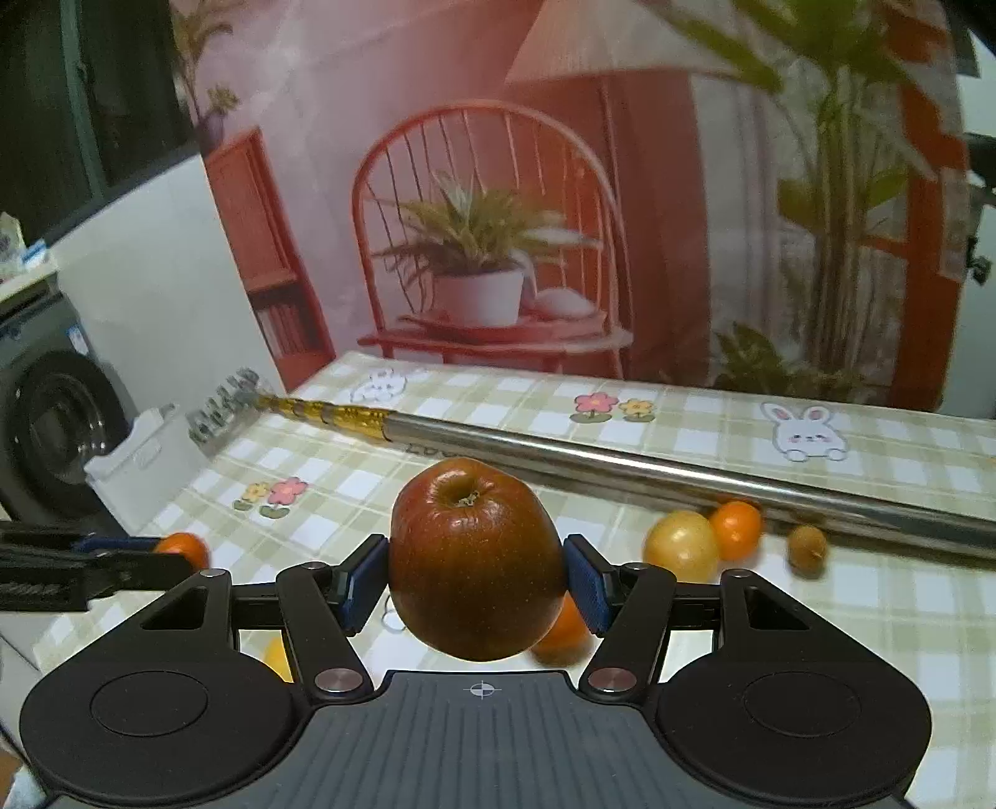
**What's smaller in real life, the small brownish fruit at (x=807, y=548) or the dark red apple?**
the small brownish fruit

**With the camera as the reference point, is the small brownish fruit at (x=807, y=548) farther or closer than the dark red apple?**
farther

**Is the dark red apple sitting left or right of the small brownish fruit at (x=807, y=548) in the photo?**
left

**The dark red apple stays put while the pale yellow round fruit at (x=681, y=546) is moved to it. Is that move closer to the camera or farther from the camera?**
closer

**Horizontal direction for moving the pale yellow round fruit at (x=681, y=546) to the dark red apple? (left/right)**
left

